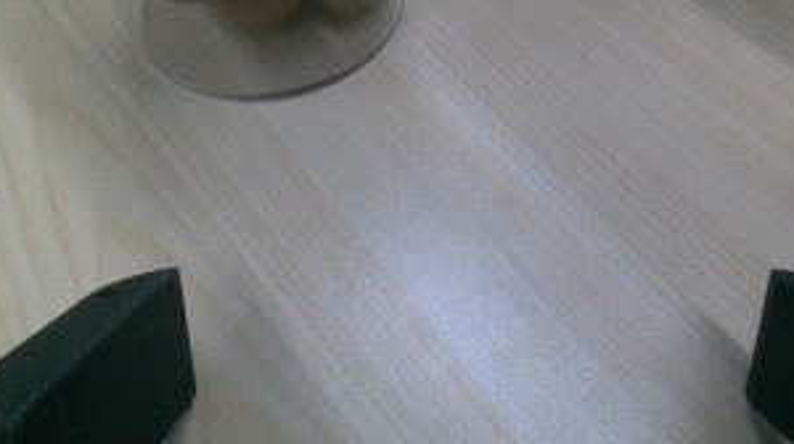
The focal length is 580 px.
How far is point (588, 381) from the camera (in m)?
0.126
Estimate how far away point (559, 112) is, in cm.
16.3
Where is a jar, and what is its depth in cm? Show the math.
Location: (268, 9)
Edges: (144, 18), (395, 18)
Size in pixels = 395 - 144 = 251 px
Actual size ~ 8.0 cm
Distance from the camera = focal length * actual size / size in pixels = 580 * 8.0 / 251 = 18.5 cm
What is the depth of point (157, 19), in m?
0.183
